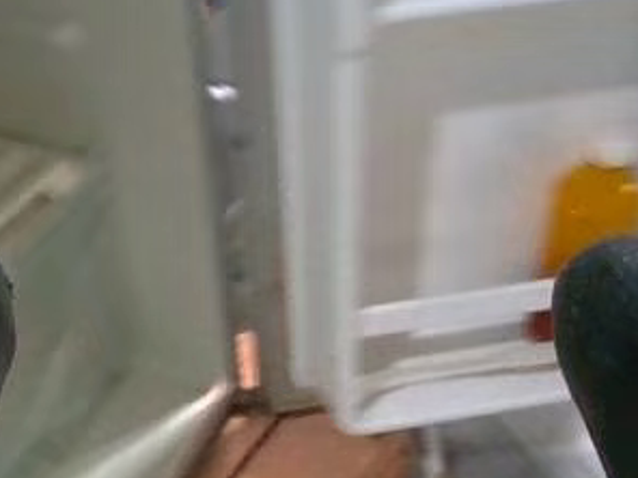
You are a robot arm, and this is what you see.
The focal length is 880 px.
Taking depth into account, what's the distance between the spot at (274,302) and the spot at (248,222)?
~8.3 centimeters

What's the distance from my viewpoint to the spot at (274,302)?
~70.1 centimeters

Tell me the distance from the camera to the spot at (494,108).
~62.3 centimeters

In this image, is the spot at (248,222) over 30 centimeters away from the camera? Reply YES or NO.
YES

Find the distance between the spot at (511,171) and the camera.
~65.7 centimeters

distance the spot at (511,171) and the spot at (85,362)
~38.1 centimeters

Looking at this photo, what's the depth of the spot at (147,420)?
~74.7 centimeters

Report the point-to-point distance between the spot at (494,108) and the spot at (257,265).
~21.3 centimeters

